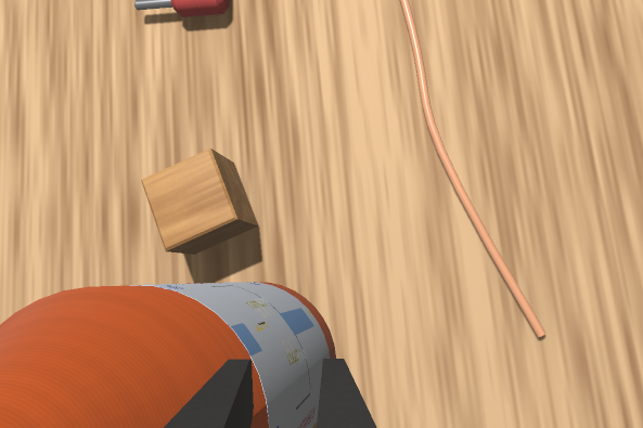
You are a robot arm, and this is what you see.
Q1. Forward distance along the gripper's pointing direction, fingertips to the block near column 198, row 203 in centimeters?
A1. 11.9 cm

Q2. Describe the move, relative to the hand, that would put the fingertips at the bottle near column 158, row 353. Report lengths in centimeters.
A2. 2.4 cm left, 0.0 cm up, 0.9 cm forward

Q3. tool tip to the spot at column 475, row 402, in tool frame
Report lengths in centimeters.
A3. 5.8 cm right, 7.7 cm down, 10.6 cm forward

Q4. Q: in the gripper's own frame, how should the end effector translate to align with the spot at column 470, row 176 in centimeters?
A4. 6.0 cm right, 0.3 cm up

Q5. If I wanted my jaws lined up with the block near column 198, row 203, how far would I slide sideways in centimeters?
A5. 4.6 cm left

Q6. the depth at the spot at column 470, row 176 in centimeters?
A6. 22.9 cm

